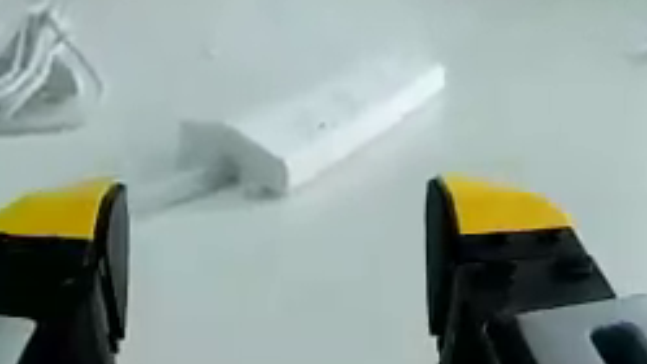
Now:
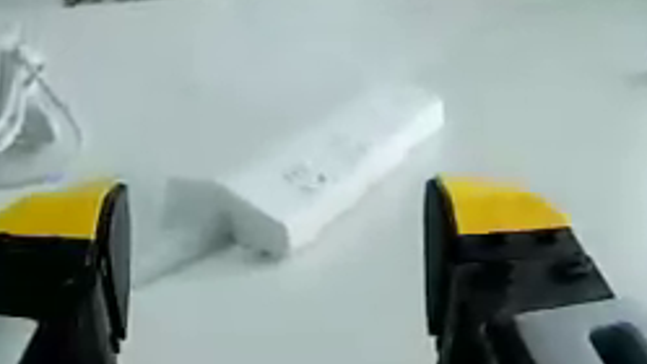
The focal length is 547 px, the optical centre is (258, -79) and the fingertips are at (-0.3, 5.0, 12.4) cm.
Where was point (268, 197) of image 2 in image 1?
[271, 137]
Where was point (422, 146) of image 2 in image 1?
[423, 108]
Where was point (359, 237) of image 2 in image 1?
[358, 181]
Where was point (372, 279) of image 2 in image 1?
[367, 216]
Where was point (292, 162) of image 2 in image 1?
[297, 109]
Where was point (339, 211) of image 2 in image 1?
[340, 156]
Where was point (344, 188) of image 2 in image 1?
[345, 134]
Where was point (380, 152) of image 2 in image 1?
[382, 109]
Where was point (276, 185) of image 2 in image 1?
[281, 128]
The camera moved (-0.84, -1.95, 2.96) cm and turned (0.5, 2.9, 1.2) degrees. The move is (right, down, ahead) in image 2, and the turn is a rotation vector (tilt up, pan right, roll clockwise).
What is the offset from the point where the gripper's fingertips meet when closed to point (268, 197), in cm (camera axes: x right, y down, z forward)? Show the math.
Same point in image 1: (271, 137)
Lens distortion: too large to triangulate
Estimated depth ≈ 26.4 cm
Right of the camera ≈ 0.5 cm
Down from the camera ≈ 14.6 cm
From the fingertips = (right, down, depth) - fingertips = (0.5, 14.6, 26.4) - (-0.3, 5.0, 12.4) = (0.8, 9.6, 14.0) cm
Between the fingers? no
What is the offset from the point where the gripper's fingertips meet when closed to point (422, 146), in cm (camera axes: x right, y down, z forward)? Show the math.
Same point in image 1: (423, 108)
Lens distortion: too large to triangulate
Estimated depth ≈ 34.1 cm
Right of the camera ≈ 11.2 cm
Down from the camera ≈ 15.4 cm
From the fingertips = (right, down, depth) - fingertips = (11.2, 15.4, 34.1) - (-0.3, 5.0, 12.4) = (11.5, 10.4, 21.7) cm
Between the fingers? no
